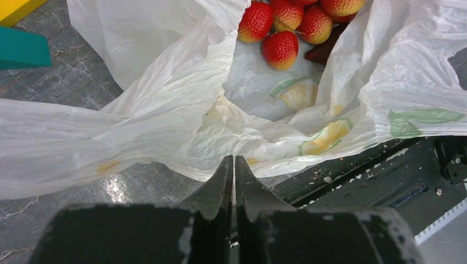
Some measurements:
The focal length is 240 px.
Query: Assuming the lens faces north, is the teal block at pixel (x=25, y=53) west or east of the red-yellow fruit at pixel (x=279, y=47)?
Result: west
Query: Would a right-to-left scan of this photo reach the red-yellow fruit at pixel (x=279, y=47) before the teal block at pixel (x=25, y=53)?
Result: yes
